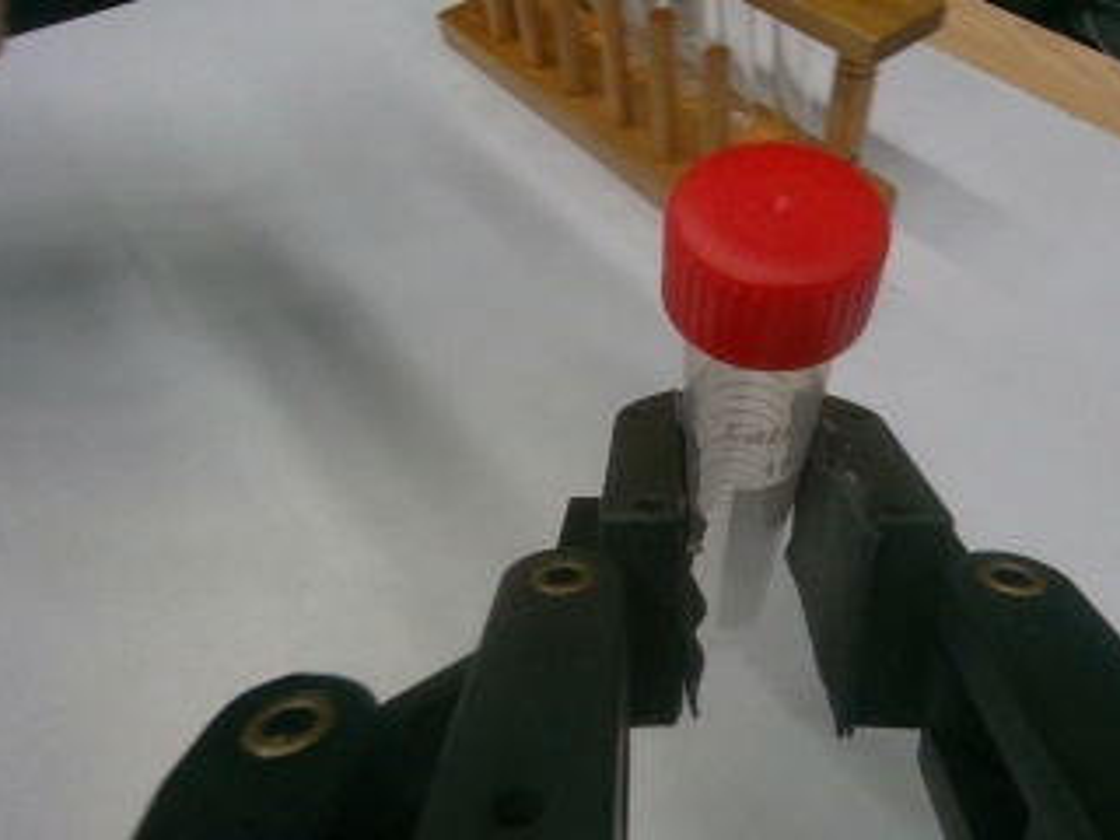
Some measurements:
- Please work out how wide the red cap is. Give it in millimeters.
- 17 mm.
- What distance separates the red cap from the camera, in millimeters?
- 60 mm.
